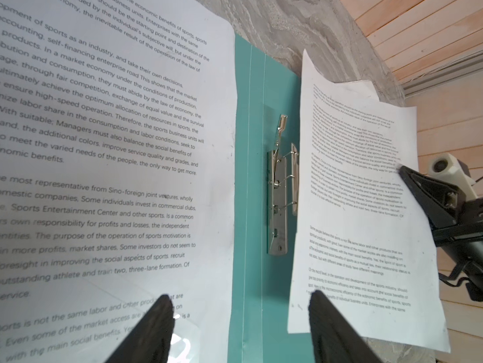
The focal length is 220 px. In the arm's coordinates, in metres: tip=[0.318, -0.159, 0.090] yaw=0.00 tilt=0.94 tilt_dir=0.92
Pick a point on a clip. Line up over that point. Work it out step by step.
Clip: at (277, 163)
Going straight down, the gripper lands at: (166, 278)
Offset right in the image ≈ 0.107 m
Offset up in the image ≈ 0.093 m
Image right, in the arm's axes = (cos(yaw), sin(yaw)) = (cos(0.00), sin(0.00)) = (1.000, 0.000)
Image up, in the arm's axes = (-sin(yaw), cos(yaw)) = (0.000, 1.000)
Move = offset right × image right + offset up × image up = 0.107 × (1.000, 0.000) + 0.093 × (0.000, 1.000) = (0.107, 0.093) m
New position = tip + move = (0.318, -0.159) + (0.107, 0.093) = (0.425, -0.066) m
Distance to move = √(0.107² + 0.093²) = 0.142 m
Lined up to begin with (within 0.02 m)? 0.142 ≥ 0.02, so no
